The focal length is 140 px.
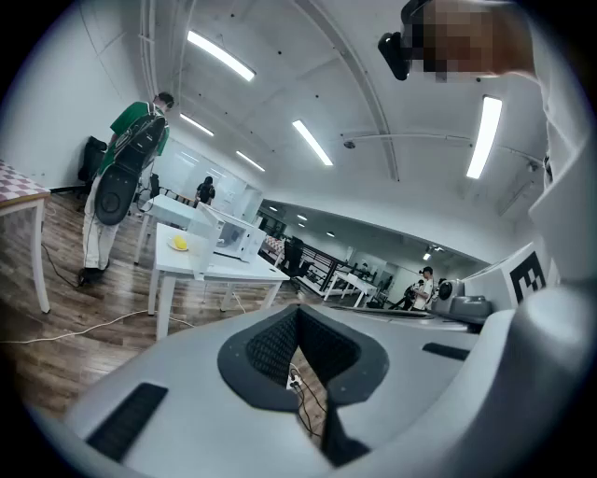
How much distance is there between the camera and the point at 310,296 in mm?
3070

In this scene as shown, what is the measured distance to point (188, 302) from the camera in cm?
116.4

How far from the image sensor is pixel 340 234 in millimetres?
5349

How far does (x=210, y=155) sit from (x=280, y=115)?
125.50 inches

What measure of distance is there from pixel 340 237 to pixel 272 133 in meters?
4.389

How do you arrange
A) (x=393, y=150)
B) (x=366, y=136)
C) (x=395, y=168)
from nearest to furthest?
(x=366, y=136)
(x=393, y=150)
(x=395, y=168)

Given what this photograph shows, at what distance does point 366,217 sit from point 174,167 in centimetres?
628.3

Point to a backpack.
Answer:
(128, 164)

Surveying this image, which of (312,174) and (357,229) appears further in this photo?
(357,229)

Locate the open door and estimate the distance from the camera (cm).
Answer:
(207, 246), 44.3 cm

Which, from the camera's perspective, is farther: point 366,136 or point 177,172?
point 177,172

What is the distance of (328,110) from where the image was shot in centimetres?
228.1

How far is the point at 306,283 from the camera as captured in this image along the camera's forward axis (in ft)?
12.031

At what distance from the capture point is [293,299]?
256.2 cm

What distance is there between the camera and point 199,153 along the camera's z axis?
4114 millimetres

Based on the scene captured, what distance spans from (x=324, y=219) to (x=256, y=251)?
16.235ft

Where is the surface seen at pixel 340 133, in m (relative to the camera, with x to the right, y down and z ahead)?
(1.007, -2.370, 2.743)

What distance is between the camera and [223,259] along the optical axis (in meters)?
0.810

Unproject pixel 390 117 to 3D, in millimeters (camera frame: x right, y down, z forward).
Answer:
(1567, -1999, 1682)
